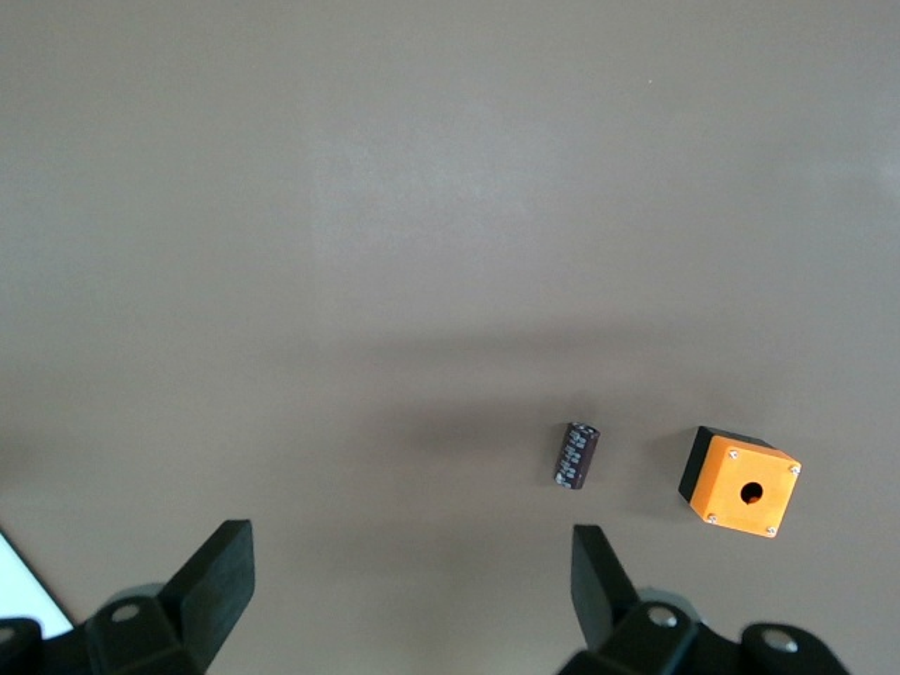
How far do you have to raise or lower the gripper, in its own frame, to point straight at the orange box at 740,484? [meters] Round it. 0.11 meters down
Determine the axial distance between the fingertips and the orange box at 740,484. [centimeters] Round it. 32 centimeters
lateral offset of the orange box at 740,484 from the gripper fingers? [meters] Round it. 0.28 meters right
